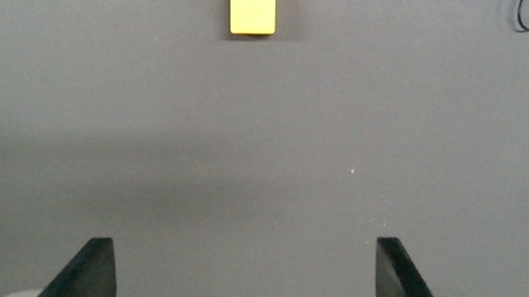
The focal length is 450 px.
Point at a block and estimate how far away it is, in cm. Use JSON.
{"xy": [251, 13], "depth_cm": 50.5}
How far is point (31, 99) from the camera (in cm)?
57.5
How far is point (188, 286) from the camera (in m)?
0.613
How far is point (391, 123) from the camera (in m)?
0.570
